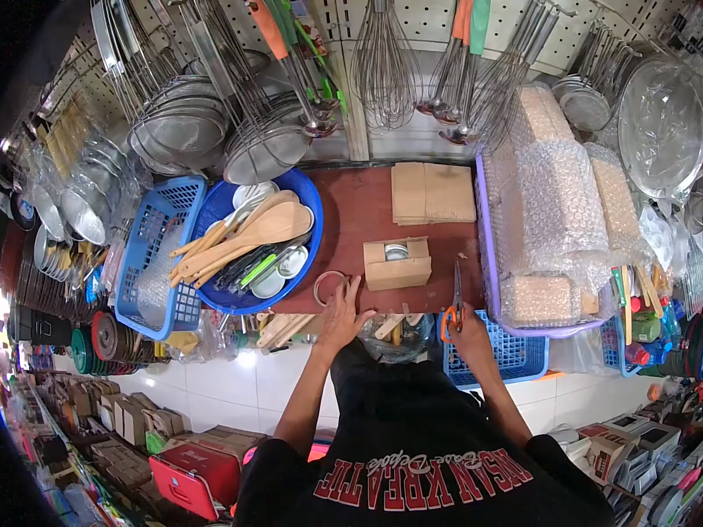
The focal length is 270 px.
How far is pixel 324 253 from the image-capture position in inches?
26.68

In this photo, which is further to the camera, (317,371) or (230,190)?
(230,190)

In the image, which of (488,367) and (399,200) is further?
(399,200)

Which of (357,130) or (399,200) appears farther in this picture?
(399,200)

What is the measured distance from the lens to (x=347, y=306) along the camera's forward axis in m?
0.550

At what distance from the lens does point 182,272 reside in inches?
19.40

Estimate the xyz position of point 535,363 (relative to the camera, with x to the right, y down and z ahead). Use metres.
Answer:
(0.684, 0.385, 0.798)

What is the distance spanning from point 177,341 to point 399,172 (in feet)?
3.348

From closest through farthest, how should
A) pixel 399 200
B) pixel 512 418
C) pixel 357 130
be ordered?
pixel 512 418 → pixel 357 130 → pixel 399 200

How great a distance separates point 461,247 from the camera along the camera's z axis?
0.621 metres

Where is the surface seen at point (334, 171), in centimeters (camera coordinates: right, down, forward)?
(-5.2, -25.6, 72.6)

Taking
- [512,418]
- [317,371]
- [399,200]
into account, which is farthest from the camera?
[399,200]

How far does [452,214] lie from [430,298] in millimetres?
213

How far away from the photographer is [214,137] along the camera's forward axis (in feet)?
1.173

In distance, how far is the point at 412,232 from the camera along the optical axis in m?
0.656

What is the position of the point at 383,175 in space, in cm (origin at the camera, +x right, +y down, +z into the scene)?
(8.3, -24.1, 70.8)

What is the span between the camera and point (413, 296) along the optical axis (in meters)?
0.598

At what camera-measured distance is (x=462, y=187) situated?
627 millimetres

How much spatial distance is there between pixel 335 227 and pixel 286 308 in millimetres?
234

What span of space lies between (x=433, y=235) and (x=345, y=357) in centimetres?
43.3

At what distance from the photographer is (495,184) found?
474 mm

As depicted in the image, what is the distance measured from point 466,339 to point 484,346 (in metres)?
0.038

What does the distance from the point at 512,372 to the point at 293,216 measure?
94.5 centimetres
